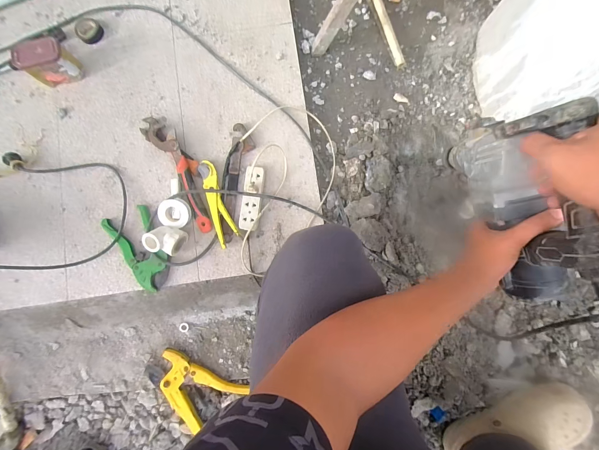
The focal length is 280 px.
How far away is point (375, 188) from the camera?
64.1cm

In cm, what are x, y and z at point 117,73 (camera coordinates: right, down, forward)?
(-43.0, -35.7, 65.0)

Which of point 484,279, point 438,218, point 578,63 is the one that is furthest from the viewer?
point 438,218

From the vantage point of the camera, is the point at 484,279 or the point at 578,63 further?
the point at 578,63

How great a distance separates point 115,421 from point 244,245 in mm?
502

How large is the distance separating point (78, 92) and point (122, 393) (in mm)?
710

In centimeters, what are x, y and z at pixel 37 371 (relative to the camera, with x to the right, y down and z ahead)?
(-61.6, 34.2, 65.4)

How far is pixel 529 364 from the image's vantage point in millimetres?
607

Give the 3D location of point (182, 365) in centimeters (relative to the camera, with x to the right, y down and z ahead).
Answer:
(-26.3, 31.5, 63.1)

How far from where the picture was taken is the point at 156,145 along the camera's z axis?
63.7 cm

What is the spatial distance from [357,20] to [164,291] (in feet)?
2.71

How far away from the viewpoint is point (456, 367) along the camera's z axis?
598 mm

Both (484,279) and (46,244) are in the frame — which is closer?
(484,279)

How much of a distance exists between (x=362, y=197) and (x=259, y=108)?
1.060 feet

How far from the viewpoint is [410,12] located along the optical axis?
730 millimetres

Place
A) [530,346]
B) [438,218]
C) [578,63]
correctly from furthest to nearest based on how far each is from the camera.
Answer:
[438,218] > [530,346] > [578,63]

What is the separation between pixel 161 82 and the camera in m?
0.66

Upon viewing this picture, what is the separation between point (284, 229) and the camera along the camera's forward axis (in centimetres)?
65.1

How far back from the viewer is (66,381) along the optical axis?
650 millimetres

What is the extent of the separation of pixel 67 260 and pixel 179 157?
1.151 ft

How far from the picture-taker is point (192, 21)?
0.68m

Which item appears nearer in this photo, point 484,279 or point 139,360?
point 484,279

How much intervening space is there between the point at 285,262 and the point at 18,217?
0.67 metres
